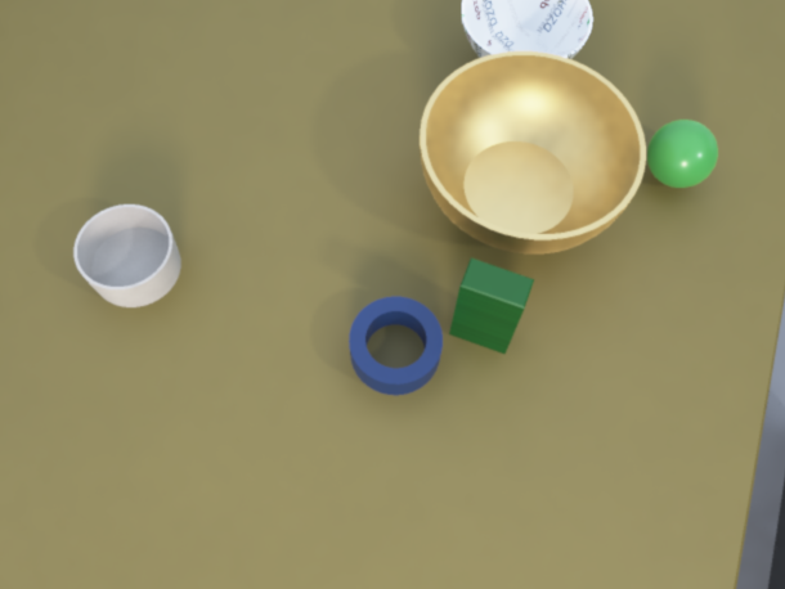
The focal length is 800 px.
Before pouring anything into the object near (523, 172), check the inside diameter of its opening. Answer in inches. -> 4.6 inches
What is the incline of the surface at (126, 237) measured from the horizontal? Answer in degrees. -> 1 degree
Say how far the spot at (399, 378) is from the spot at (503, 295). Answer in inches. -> 2.8 inches
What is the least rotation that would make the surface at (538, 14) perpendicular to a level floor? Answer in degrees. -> 35 degrees
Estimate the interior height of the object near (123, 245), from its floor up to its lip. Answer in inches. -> 0.8 inches
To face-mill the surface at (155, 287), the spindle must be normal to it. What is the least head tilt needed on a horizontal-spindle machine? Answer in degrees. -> 2 degrees
